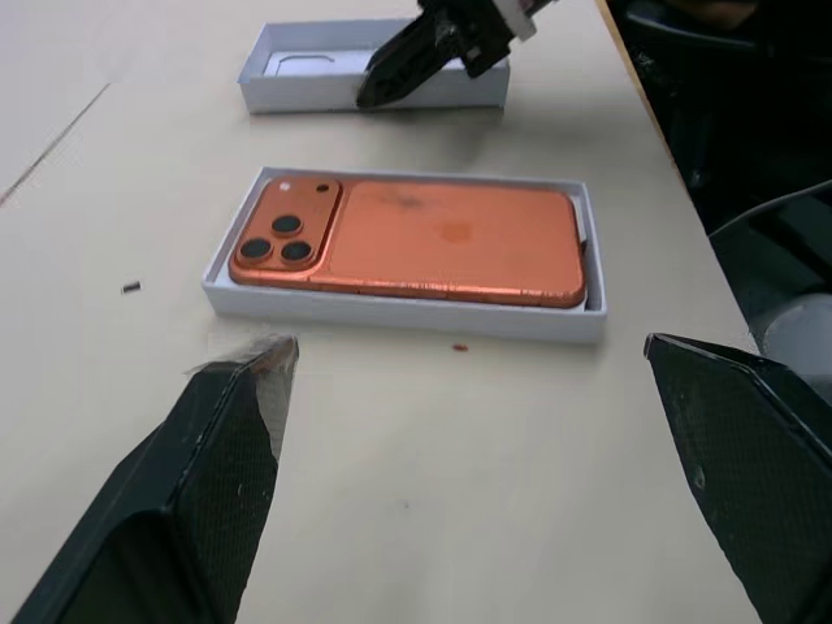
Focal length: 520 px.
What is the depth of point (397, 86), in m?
0.312
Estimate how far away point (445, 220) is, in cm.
24.4
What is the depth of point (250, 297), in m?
0.222
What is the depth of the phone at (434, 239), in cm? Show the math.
Actual size ≈ 15.5 cm
Edges: (244, 226), (580, 249)
Size in the image = √((580 - 244)² + (249 - 226)²) = 337 px
Depth = focal length · actual size / size in the image = 520 · 15.5 / 337 = 23.9 cm
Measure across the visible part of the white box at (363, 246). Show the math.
Actual size ≈ 17.3 cm
Edges: (224, 236), (601, 264)
Size in the image = √((601 - 224)² + (264 - 236)²) = 378 px
